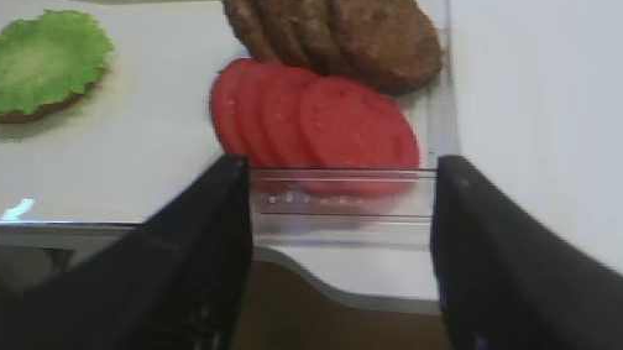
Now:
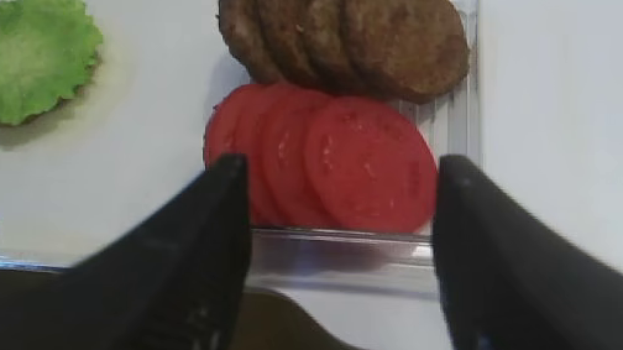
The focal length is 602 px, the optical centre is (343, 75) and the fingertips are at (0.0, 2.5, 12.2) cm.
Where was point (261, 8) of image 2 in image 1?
out of view
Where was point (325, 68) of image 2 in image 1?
[316, 53]
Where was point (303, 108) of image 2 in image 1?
[296, 81]
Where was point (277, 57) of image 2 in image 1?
[273, 41]
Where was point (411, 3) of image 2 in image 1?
[390, 8]
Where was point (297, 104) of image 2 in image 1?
[290, 78]
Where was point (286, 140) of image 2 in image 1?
[282, 104]
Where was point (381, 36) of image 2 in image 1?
[365, 28]
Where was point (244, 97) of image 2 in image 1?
[244, 68]
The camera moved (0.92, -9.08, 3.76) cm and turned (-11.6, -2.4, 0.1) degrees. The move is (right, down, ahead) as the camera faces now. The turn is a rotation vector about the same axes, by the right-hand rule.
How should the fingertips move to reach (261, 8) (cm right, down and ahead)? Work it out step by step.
In image 1: out of view, so can't triangulate
Depth by eye: about 34.7 cm
Right of the camera = (x - centre x) * depth / focal length = (261 - 343) * 34.7 / 602 = -4.7 cm
Down from the camera = (y - centre y) * depth / focal length = (8 - 75) * 34.7 / 602 = -3.9 cm
From the fingertips = (right, down, depth) - fingertips = (-4.7, -3.9, 34.7) - (0.0, 2.5, 12.2) = (-4.7, -6.4, 22.5) cm
Is that point where the fingertips would close? no
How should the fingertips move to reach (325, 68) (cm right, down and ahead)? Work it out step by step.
In image 1: (316, 53)
Lens distortion: small
Without the rotation = (316, 53) rotated by (11.6, 2.4, -0.1) degrees = (341, -72)
Disparity in y = -72 - 68 = -140 px
Pixels from centre = -72 - 75 = -147 px
Depth = (focal length * move down - pixels from centre * move ahead) / disparity = (602 * (-9.08) - (-147) * 3.76) / (-140) = (-5466.16 - (-552.72)) / (-140) = -4913.44 / (-140) = 35.1 cm
Right of the camera = (x - centre x) * depth / focal length = (325 - 343) * 35.1 / 602 = -1.0 cm
Down from the camera = (y - centre y) * depth / focal length = (68 - 75) * 35.1 / 602 = -0.4 cm
From the fingertips = (right, down, depth) - fingertips = (-1.0, -0.4, 35.1) - (0.0, 2.5, 12.2) = (-1.0, -2.9, 22.9) cm
Is that point where the fingertips would close? no
